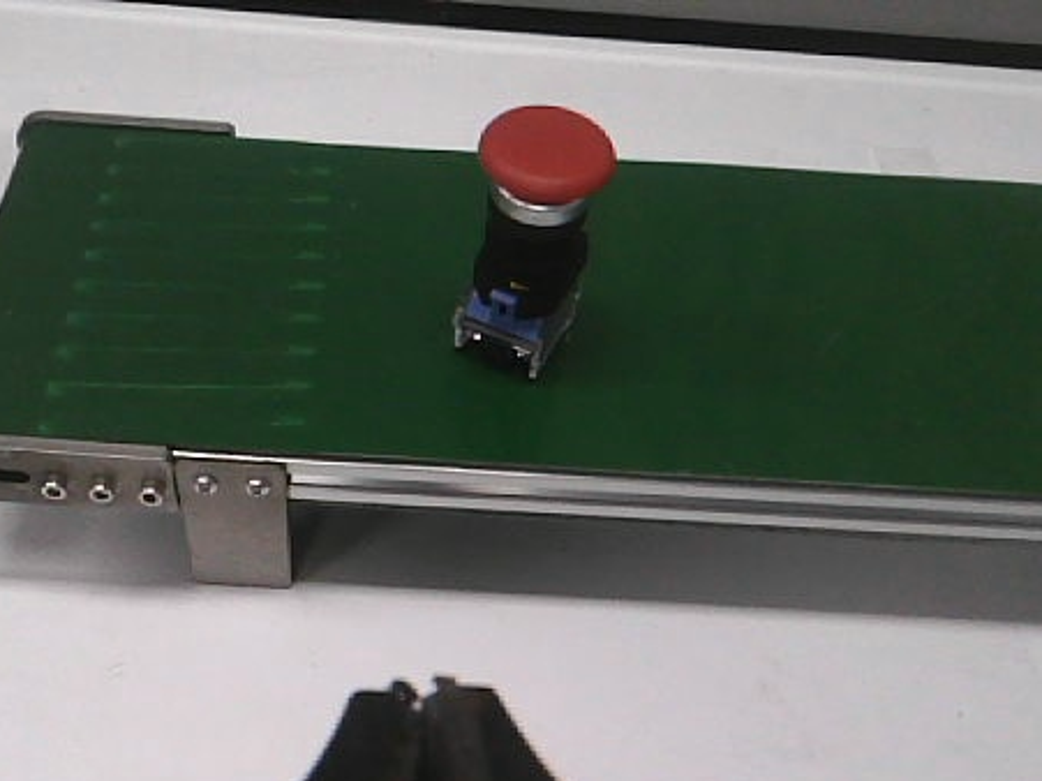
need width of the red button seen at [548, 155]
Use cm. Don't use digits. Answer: Four centimetres
